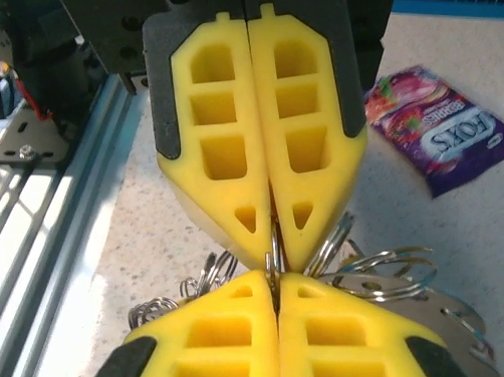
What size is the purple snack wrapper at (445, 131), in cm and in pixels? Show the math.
Real span ≈ 14.4 cm
Edge pixels: (395, 74), (481, 173)
Span in the image = √((481 − 395)² + (173 − 74)²) = 131 px
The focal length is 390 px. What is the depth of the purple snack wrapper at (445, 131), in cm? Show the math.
Distance from the camera = focal length × real span / span in the image = 390 × 14.4 / 131 = 42.9 cm
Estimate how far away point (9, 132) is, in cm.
38.6
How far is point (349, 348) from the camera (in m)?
0.059
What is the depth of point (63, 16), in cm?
34.0
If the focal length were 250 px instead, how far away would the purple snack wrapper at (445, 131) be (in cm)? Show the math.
Distance from the camera = focal length × real span / span in the image = 250 × 14.4 / 131 = 27.5 cm
